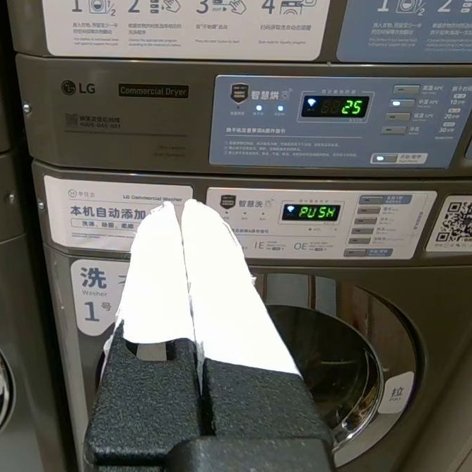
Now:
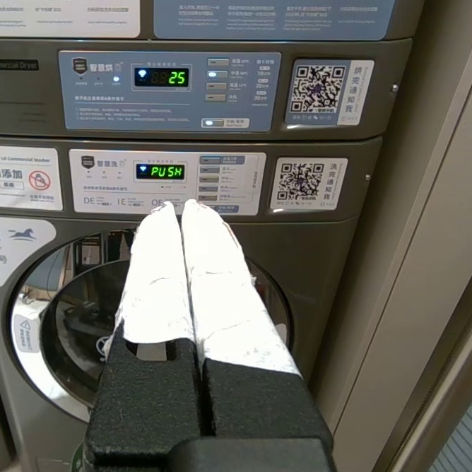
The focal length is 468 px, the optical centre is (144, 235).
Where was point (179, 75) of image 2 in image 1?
[355, 104]
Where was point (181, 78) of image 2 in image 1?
[356, 108]
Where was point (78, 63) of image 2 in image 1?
[238, 90]
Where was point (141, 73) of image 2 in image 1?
[311, 101]
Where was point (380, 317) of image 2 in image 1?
out of view
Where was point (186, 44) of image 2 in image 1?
[372, 68]
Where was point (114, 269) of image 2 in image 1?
hidden
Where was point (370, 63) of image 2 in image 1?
out of view
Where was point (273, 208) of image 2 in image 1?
[428, 251]
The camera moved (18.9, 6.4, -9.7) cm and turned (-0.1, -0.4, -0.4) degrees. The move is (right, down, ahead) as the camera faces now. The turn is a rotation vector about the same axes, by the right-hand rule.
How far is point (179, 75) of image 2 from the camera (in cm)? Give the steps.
Same point in image 1: (355, 104)
Lens distortion: small
Without the rotation = (355, 104) rotated by (0.1, 0.4, 0.4) degrees = (360, 104)
Parallax in x = 360 - 179 = 181 px
Pixels from centre = 360 - 144 = 216 px
Depth = (focal length * move right - pixels from centre * move ahead) / parallax = (468 * 18.9 - 216 * (-9.7)) / 181 = (8845.2 - (-2095.2)) / 181 = 10940.4 / 181 = 60.4 cm
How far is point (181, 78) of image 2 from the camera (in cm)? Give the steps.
Same point in image 1: (356, 108)
Lens distortion: small
Without the rotation = (356, 108) rotated by (0.1, 0.4, 0.4) degrees = (361, 108)
Parallax in x = 361 - 181 = 180 px
Pixels from centre = 361 - 144 = 217 px
Depth = (focal length * move right - pixels from centre * move ahead) / parallax = (468 * 18.9 - 217 * (-9.7)) / 180 = (8845.2 - (-2104.9)) / 180 = 10950.1 / 180 = 60.8 cm
